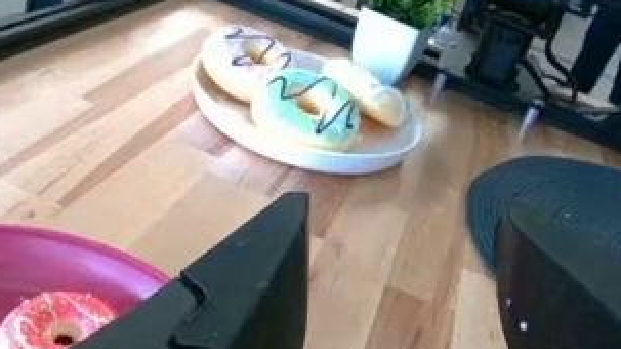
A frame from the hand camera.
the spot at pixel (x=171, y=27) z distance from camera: 26.1 in.
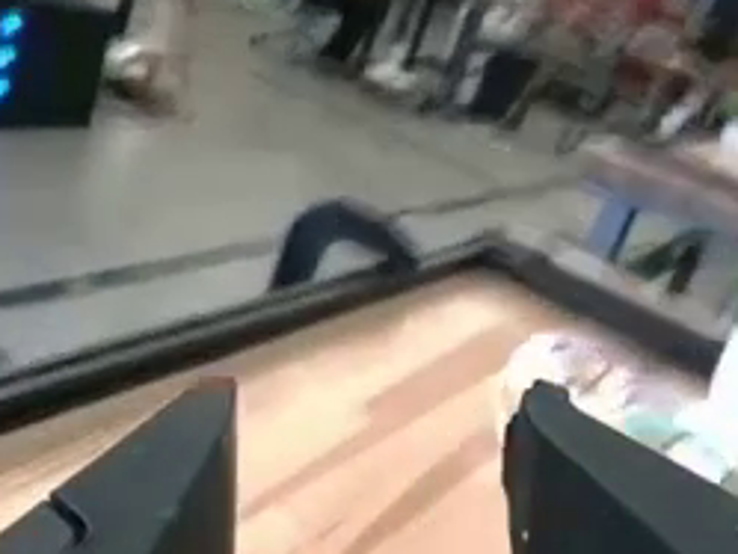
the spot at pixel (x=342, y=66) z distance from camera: 216.9 in.
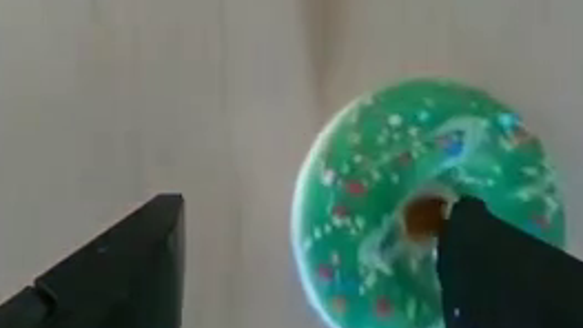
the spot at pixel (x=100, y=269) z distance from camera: 3.1 in.
